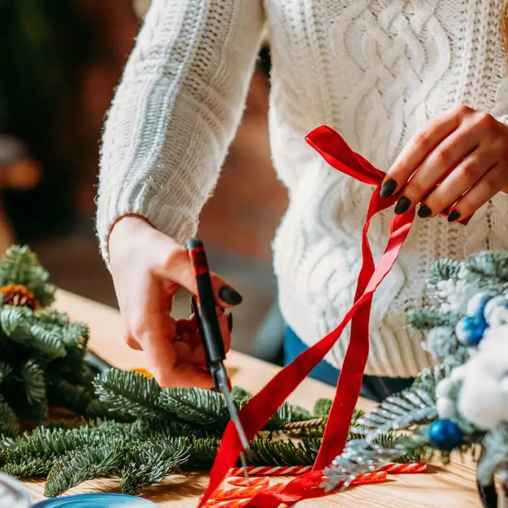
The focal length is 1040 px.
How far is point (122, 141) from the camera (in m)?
1.02
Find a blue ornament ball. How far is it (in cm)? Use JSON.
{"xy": [445, 435], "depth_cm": 69.1}
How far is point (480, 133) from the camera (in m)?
0.86
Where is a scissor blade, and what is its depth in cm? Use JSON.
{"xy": [234, 420], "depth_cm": 82.2}
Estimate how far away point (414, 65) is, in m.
1.09
